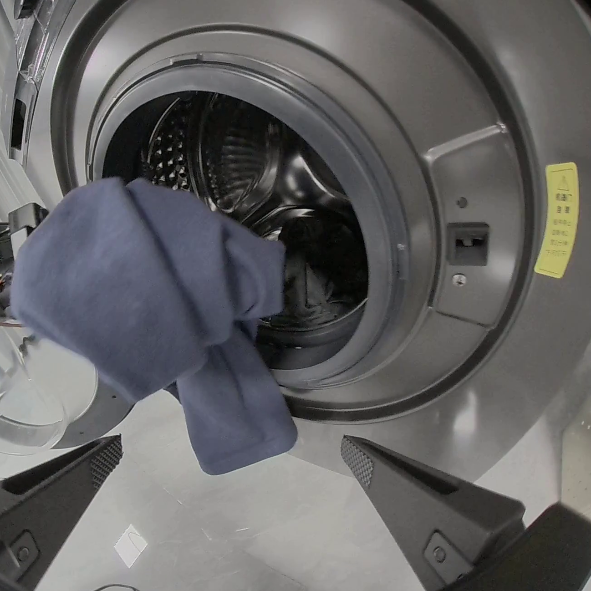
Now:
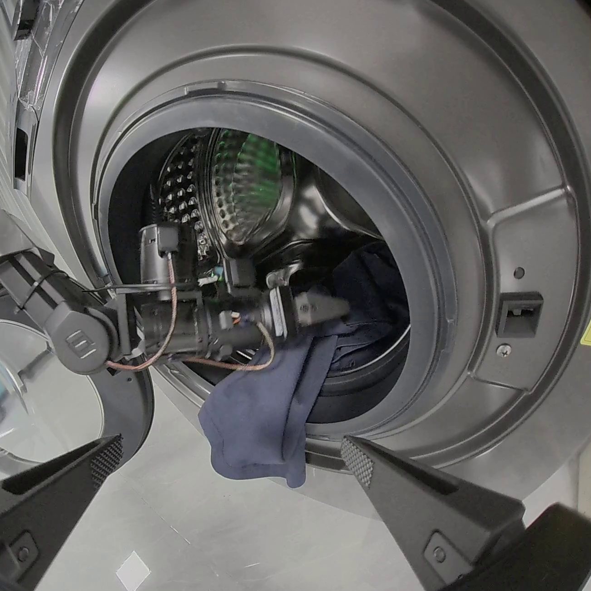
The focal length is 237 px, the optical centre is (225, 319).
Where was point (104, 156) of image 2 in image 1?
[99, 121]
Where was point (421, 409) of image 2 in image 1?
[388, 347]
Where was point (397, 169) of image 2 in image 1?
[342, 117]
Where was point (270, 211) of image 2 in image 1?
[257, 180]
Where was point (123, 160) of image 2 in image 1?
[116, 123]
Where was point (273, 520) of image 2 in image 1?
[261, 480]
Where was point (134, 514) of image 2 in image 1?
[128, 478]
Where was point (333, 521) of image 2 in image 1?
[317, 481]
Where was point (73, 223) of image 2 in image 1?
[68, 187]
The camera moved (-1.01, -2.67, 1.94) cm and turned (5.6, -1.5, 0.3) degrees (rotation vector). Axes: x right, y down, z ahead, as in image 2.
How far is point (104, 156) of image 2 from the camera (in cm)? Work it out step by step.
Same point in image 1: (99, 121)
Lens distortion: too large to triangulate
Estimated depth ~ 15.1 cm
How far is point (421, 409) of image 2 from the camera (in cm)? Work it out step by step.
Same point in image 1: (388, 347)
Lens distortion: too large to triangulate
Estimated depth ~ 12.6 cm
